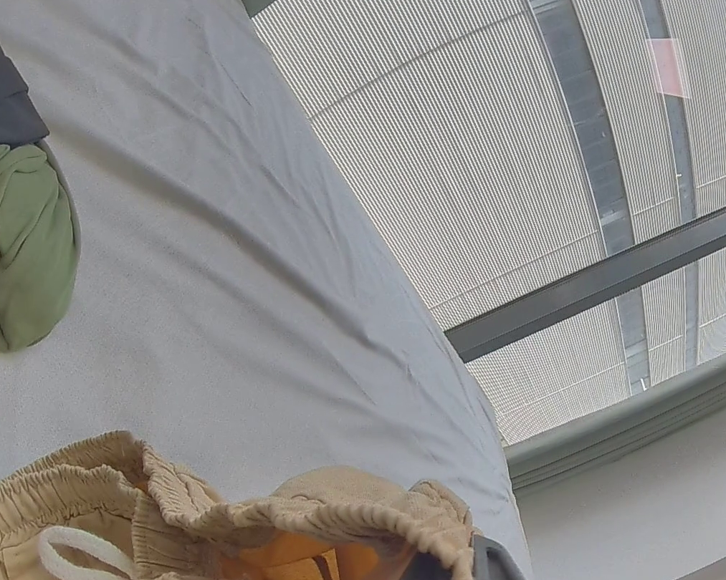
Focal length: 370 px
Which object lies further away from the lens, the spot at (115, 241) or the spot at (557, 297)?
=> The spot at (557, 297) is further.
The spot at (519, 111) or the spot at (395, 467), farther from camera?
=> It's the spot at (519, 111).
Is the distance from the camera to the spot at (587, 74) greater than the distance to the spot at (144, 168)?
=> yes
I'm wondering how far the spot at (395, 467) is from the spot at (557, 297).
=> roughly 1112 mm
